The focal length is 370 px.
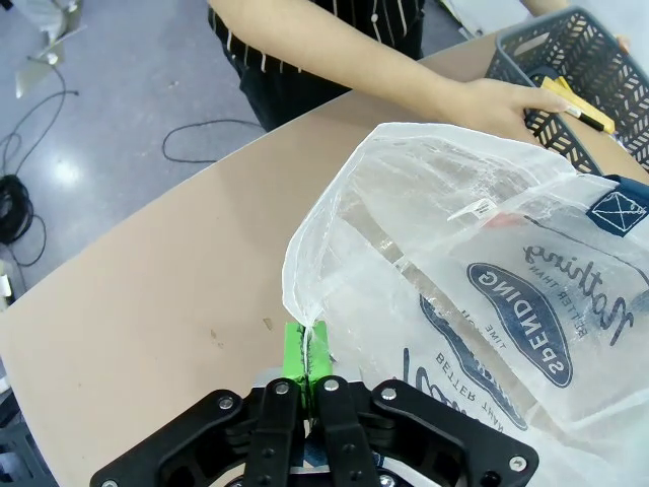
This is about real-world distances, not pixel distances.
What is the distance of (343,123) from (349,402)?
37.7 centimetres

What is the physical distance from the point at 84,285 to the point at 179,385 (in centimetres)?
17.0

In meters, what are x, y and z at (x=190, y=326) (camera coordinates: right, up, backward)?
(-0.142, -0.082, -0.368)

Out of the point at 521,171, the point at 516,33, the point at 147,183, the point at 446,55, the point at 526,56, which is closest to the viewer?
the point at 521,171

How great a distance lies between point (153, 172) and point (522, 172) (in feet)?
4.84

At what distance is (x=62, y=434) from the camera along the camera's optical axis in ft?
1.09

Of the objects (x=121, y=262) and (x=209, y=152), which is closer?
(x=121, y=262)

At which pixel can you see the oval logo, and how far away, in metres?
[517,325], 0.242 metres

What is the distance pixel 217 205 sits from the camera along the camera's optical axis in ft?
1.30

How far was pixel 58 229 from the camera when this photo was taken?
135.2 cm

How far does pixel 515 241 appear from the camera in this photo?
0.787 ft

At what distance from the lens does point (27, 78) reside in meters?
1.57

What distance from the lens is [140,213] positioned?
0.40 m

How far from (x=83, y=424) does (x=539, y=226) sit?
0.51m

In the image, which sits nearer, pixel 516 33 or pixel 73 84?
pixel 516 33

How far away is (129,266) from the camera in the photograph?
38.2cm

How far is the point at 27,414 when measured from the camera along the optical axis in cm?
33.6

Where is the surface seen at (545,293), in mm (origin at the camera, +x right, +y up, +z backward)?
(165, -33, -239)
